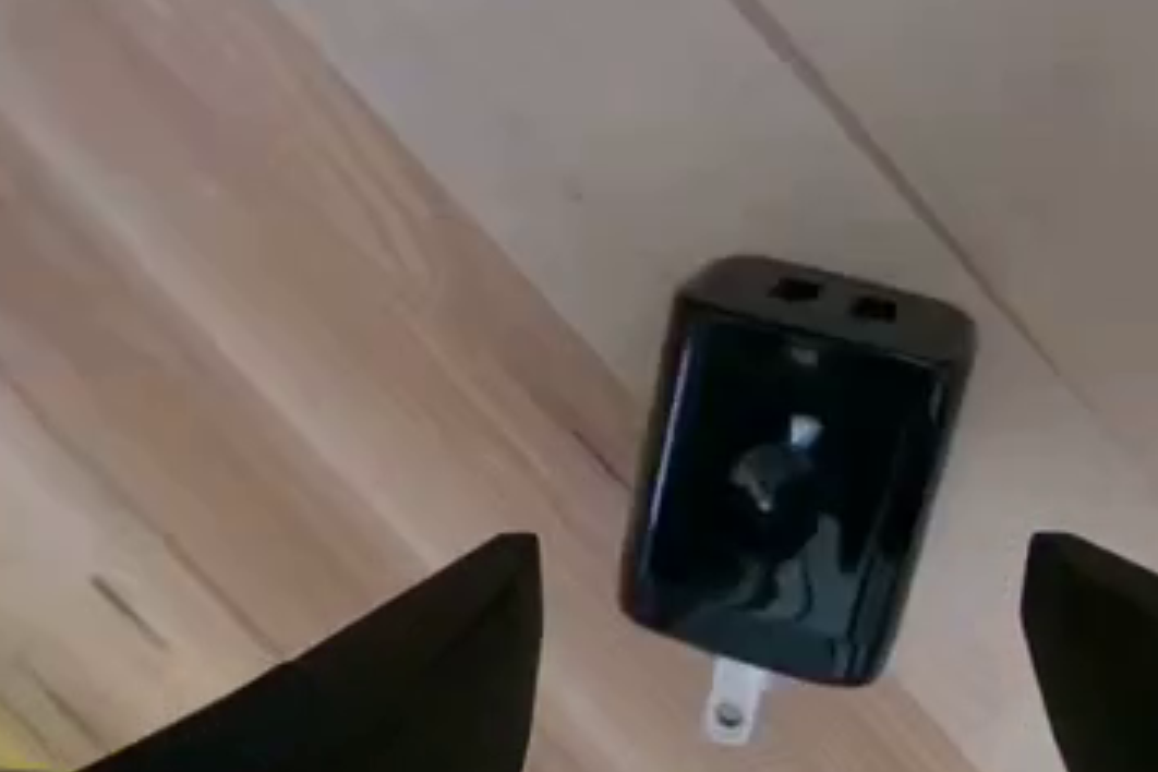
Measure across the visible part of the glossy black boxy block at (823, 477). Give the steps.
Actual size: about 3.0 cm
Edge pixels: (650, 430), (928, 506)
Size in the image = sqrt((928 - 650)^2 + (506 - 430)^2) = 288 px
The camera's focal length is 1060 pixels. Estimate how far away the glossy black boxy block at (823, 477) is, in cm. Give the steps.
Distance from the camera = focal length * actual size / size in the image = 1060 * 3.0 / 288 = 11.0 cm
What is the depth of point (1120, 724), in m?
0.086
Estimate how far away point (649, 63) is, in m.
0.131
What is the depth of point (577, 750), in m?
0.163
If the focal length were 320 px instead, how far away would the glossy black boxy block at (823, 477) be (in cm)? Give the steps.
Distance from the camera = focal length * actual size / size in the image = 320 * 3.0 / 288 = 3.3 cm
